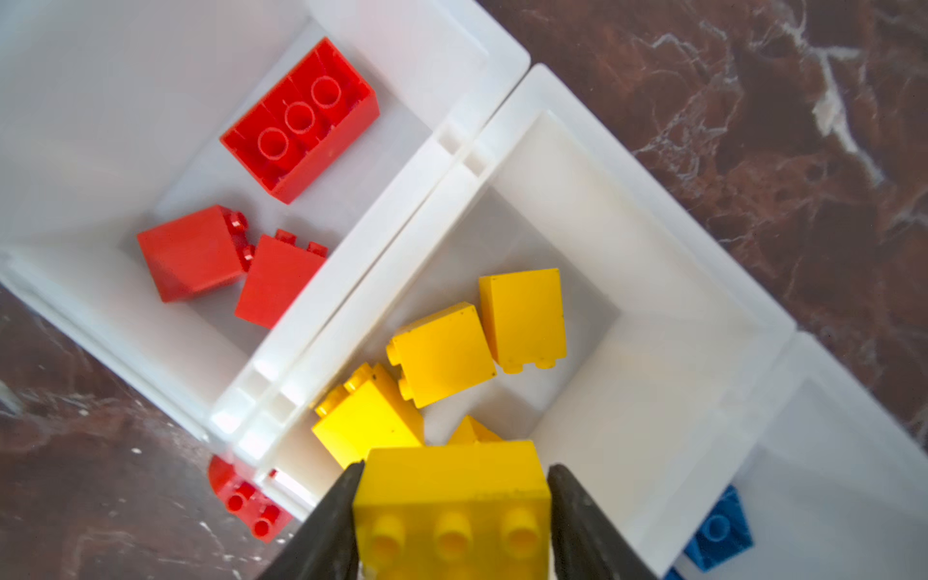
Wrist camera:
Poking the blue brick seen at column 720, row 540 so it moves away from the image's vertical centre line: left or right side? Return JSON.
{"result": "left"}
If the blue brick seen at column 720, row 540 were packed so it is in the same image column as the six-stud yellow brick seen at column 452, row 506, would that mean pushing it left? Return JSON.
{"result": "yes"}
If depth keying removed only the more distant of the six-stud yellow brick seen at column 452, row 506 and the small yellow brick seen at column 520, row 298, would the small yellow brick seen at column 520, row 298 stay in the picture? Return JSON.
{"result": "no"}
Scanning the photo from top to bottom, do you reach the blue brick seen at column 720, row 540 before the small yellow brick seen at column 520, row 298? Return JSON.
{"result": "no"}
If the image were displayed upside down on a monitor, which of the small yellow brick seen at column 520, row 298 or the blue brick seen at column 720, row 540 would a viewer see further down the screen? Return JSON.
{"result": "the small yellow brick"}
